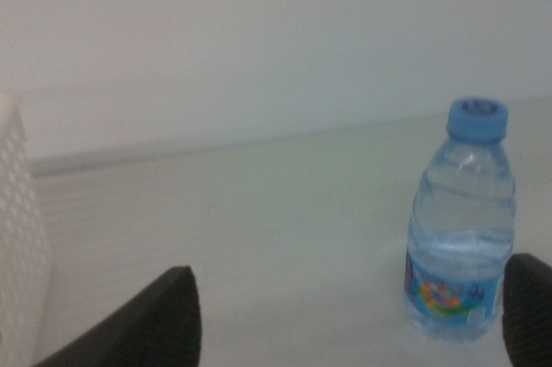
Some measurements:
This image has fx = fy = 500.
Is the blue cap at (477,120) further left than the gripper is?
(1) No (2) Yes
(1) No
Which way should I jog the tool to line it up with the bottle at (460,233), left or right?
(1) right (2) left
(1) right
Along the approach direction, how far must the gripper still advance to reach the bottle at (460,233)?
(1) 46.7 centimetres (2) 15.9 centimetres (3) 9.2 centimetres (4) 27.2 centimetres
(2) 15.9 centimetres
